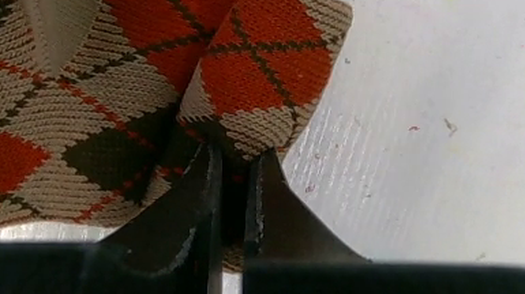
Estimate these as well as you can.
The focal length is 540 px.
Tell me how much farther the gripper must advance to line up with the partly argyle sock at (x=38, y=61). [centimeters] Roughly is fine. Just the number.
1

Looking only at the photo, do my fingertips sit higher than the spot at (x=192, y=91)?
no

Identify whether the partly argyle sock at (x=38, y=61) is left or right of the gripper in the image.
left

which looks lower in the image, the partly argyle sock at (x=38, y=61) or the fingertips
the fingertips

